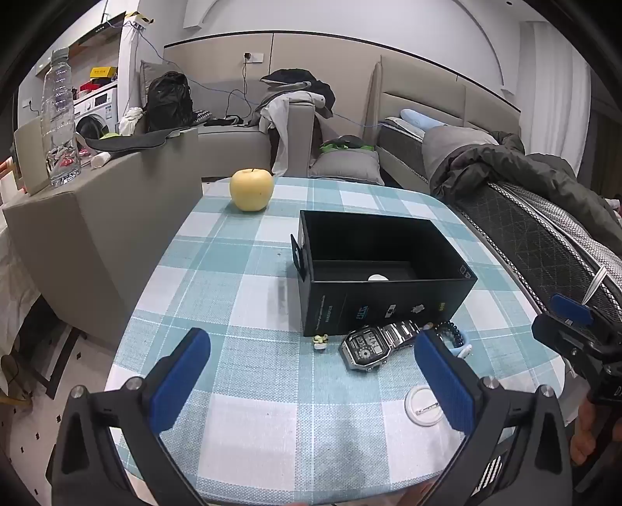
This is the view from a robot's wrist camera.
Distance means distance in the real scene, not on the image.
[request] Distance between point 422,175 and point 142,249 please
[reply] roughly 123.6 cm
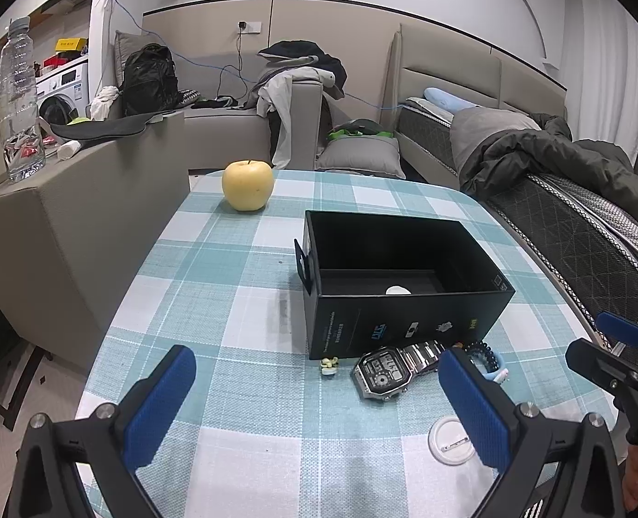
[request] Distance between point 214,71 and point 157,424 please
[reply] roughly 195.2 cm
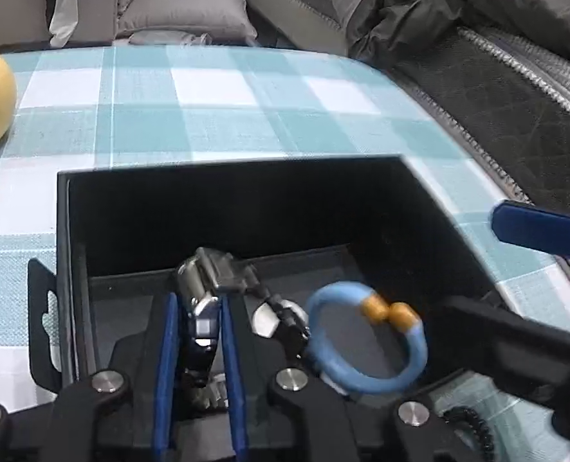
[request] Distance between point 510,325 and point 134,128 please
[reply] roughly 28.0 cm
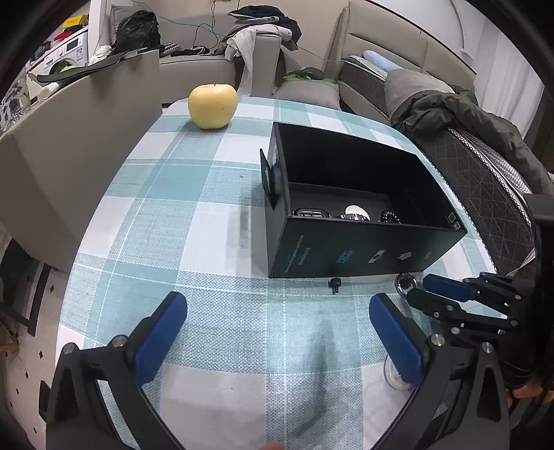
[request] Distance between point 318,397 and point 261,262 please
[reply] roughly 11.3 cm
